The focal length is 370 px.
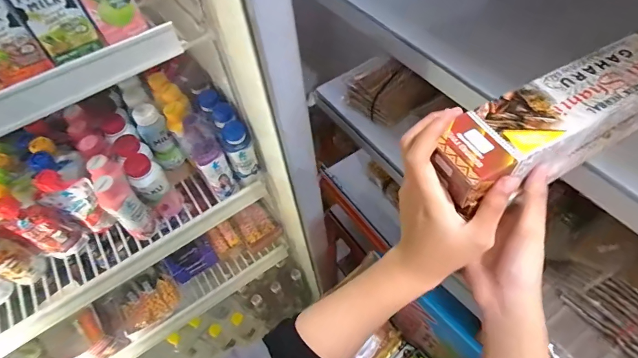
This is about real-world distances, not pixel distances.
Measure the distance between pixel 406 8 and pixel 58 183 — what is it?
67.3 cm

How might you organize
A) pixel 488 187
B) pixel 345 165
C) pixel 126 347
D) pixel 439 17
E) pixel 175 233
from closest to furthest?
1. pixel 488 187
2. pixel 175 233
3. pixel 439 17
4. pixel 126 347
5. pixel 345 165

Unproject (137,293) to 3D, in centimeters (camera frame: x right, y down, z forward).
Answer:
(-43.6, 27.6, 88.5)

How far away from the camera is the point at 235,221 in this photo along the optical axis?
928mm

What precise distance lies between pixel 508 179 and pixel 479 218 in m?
0.038

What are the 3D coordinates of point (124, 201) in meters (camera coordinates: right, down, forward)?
(-0.309, 0.037, 0.585)

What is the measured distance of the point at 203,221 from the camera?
0.671 meters

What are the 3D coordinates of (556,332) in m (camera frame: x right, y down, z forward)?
(0.307, 0.199, 0.477)

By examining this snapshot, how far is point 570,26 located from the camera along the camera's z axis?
0.718m

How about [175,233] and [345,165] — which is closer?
[175,233]

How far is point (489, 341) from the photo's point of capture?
30.6 centimetres

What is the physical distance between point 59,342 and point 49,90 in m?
0.675

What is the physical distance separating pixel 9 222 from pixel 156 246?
0.698 ft

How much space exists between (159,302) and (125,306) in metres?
0.088

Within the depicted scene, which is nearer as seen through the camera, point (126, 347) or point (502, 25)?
point (502, 25)

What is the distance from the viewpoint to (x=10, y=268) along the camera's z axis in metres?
0.595

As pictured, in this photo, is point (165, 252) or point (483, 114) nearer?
point (483, 114)

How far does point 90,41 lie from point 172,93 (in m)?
0.262

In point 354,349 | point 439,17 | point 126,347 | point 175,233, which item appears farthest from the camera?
point 126,347

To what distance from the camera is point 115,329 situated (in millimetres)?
853

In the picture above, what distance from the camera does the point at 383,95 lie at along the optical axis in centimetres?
67.8

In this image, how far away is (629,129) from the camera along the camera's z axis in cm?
34.4

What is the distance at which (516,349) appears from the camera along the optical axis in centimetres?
29.3
